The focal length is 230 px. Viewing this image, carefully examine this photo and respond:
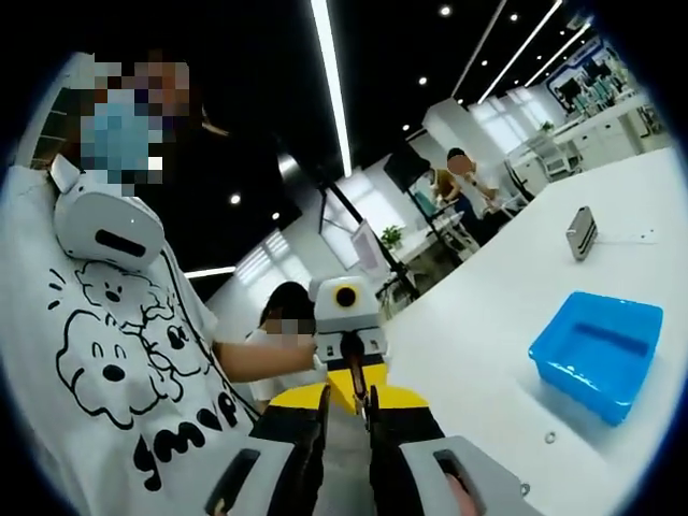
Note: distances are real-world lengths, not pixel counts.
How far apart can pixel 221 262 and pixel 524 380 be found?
5168 millimetres

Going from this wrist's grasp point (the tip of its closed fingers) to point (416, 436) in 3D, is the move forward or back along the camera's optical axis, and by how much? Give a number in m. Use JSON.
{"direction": "back", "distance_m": 0.068}

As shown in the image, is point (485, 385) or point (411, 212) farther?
point (411, 212)

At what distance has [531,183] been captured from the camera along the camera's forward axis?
2.151m

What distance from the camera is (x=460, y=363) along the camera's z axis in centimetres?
35.1

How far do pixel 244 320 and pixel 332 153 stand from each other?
396.6cm

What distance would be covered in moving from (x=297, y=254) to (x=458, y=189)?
345.8 centimetres

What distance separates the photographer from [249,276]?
15.530ft

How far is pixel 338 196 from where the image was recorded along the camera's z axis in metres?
1.017

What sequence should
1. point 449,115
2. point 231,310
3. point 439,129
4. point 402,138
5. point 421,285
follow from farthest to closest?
1. point 231,310
2. point 402,138
3. point 439,129
4. point 449,115
5. point 421,285

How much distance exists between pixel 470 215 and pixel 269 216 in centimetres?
369.1

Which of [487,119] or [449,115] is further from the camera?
[487,119]

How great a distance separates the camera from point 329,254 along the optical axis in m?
4.802

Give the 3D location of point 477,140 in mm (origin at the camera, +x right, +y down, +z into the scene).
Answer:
(2362, -2435, 3026)

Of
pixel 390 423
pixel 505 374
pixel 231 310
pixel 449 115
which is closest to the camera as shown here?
pixel 390 423

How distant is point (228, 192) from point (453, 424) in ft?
12.528

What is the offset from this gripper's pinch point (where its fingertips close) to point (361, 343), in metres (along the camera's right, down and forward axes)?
(0.013, 0.011, 0.113)

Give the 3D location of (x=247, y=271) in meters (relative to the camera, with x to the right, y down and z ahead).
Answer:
(-2.183, -0.104, 4.735)

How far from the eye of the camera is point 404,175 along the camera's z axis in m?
1.901

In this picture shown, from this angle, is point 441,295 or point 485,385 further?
point 441,295

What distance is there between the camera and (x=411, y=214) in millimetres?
4555

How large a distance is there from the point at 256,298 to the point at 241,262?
2.895 feet

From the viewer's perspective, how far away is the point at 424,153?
4195 mm

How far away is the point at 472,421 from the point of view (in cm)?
22.1

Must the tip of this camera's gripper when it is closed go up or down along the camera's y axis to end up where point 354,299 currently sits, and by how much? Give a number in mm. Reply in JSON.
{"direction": "up", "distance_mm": 35}

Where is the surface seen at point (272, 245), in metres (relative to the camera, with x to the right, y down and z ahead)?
(-1.588, -0.660, 4.717)

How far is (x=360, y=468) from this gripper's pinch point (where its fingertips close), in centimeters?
26.8
